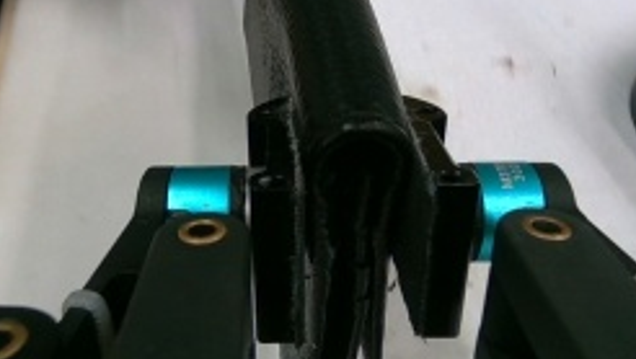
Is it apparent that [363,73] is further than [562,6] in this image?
No

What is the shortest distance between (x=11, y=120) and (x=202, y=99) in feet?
0.299

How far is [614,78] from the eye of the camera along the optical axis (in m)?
0.287

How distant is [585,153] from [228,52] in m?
0.181

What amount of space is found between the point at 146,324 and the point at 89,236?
0.560ft

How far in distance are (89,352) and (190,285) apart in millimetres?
15

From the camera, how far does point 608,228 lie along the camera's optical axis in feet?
0.724

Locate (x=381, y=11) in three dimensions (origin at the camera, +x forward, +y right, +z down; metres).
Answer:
(0.328, 0.036, -0.098)

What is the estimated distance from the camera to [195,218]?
8.0cm

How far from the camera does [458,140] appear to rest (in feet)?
0.834

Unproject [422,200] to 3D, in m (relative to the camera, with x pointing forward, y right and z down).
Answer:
(0.087, 0.016, 0.003)

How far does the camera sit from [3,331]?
60 mm

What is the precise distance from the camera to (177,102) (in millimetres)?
270

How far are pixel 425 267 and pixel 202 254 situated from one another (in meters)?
0.035

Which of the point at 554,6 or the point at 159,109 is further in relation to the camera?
the point at 554,6

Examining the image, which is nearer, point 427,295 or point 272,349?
point 427,295

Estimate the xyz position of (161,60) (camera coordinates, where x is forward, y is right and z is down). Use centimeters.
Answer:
(29.3, -8.3, -6.3)

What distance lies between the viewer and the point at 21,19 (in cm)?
32.1

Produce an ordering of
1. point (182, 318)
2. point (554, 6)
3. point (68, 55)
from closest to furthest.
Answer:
point (182, 318)
point (68, 55)
point (554, 6)

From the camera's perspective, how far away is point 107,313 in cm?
7.4

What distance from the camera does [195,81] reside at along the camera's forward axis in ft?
0.926

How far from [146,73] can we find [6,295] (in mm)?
134

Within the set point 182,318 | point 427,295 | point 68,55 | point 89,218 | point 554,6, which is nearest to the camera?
point 182,318
